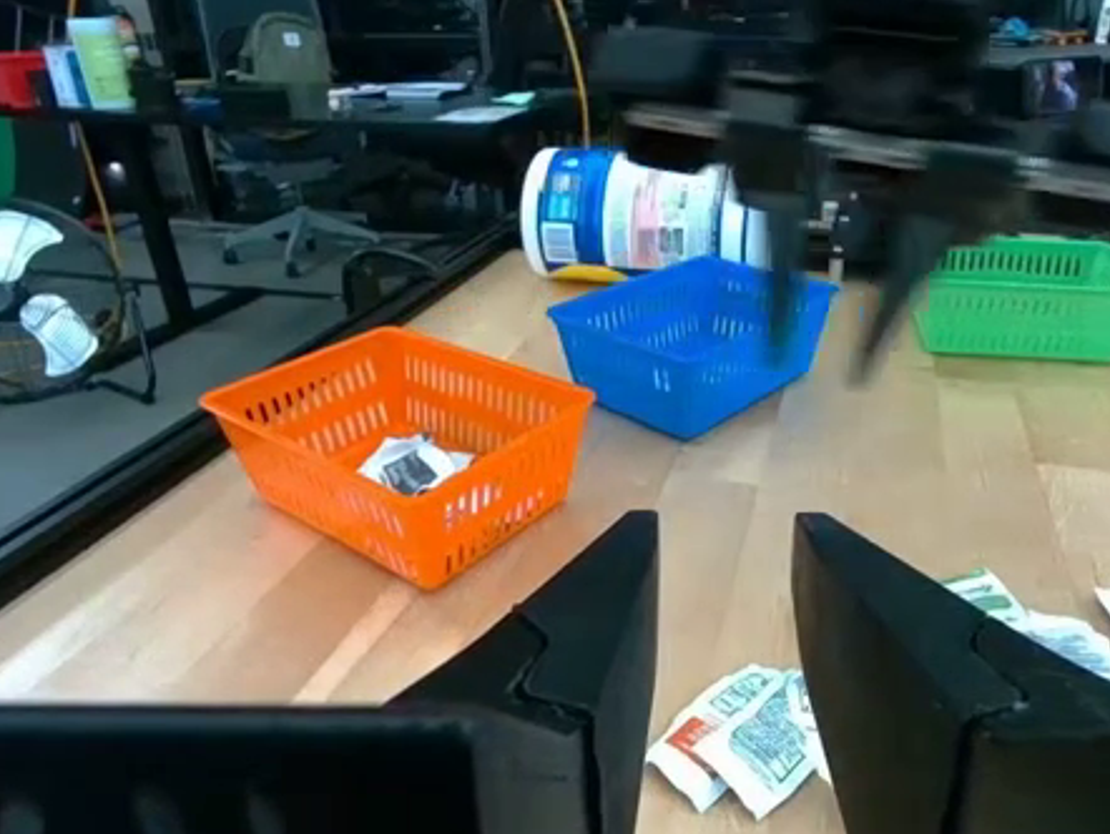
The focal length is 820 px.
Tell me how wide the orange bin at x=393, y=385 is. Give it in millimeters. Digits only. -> 170
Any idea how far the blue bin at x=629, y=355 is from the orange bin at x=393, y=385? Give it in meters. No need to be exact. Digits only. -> 0.13
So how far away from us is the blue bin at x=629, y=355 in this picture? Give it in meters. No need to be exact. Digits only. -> 0.44
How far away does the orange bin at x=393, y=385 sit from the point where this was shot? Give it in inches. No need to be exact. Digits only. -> 18
